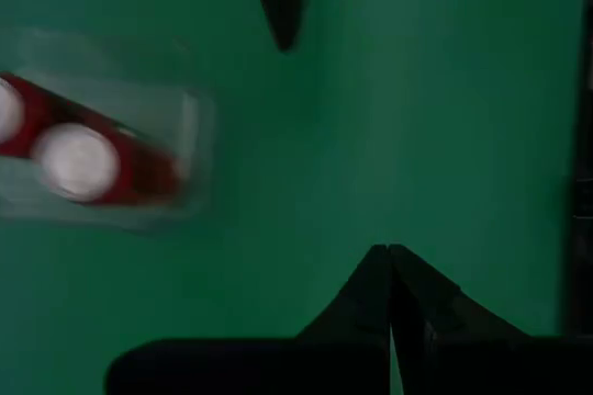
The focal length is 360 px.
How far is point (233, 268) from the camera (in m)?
0.394
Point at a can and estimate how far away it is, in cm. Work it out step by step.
Pixel: (24, 103)
Edge pixels: (25, 80), (25, 156)
Span in the image = 156 - 80 = 76 px
Real span: about 6.0 cm
Depth = focal length * real span / span in the image = 360 * 6.0 / 76 = 28.4 cm
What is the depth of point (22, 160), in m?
0.389
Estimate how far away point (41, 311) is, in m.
0.382
